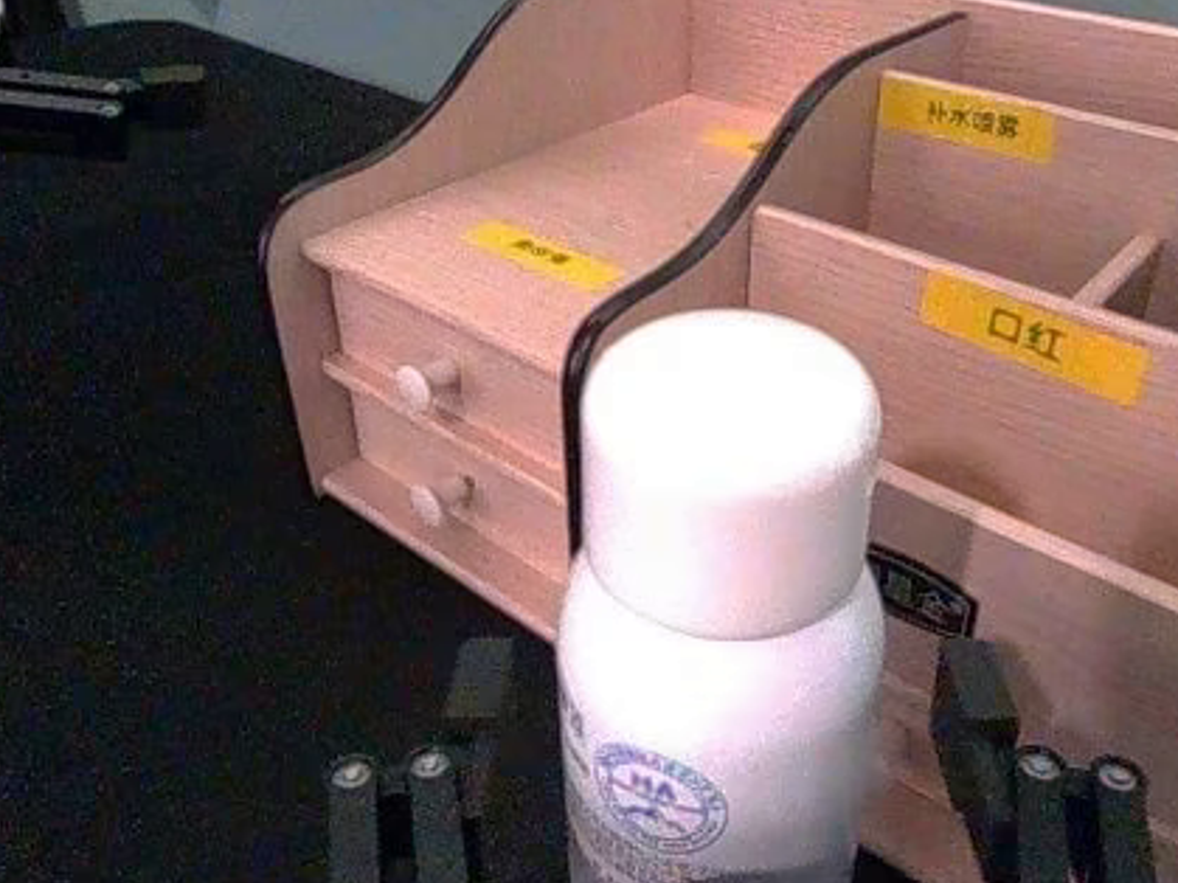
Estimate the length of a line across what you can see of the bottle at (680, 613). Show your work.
Actual span ≈ 4.1 cm
Endpoints: (560, 613), (884, 613)
Span in pixels = 884 − 560 = 324 px
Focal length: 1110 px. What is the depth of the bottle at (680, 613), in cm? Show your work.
Distance = focal length × actual span ÷ span in pixels = 1110 × 4.1 ÷ 324 = 14.0 cm
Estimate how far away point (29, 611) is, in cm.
29.6
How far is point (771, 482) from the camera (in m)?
0.117
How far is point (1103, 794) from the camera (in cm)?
11.6
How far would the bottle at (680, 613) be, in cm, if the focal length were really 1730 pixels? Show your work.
Distance = focal length × actual span ÷ span in pixels = 1730 × 4.1 ÷ 324 = 21.9 cm
